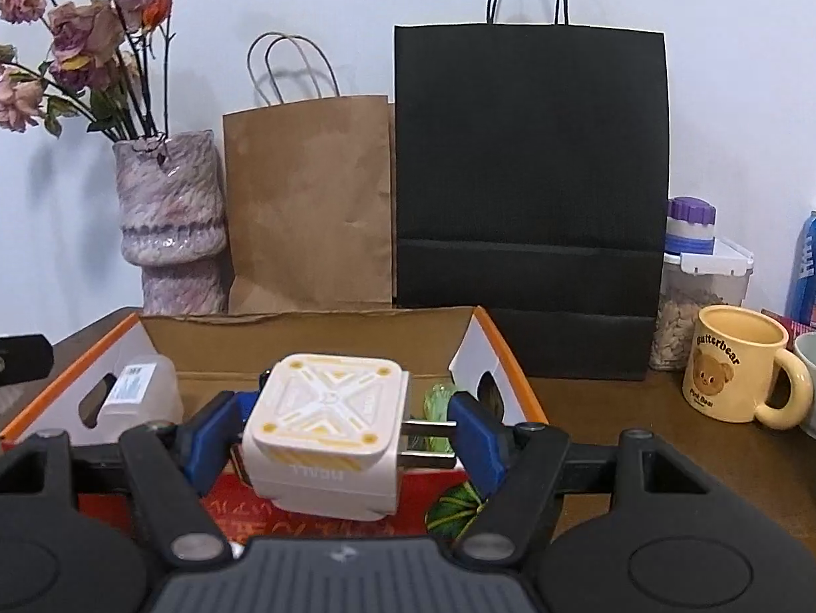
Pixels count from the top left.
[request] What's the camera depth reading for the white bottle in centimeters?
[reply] 32.2
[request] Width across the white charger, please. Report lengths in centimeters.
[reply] 3.8
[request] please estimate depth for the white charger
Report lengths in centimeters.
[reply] 11.8
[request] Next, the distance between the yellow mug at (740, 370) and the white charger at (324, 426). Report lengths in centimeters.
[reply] 38.6
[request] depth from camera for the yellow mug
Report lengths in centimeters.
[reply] 31.0
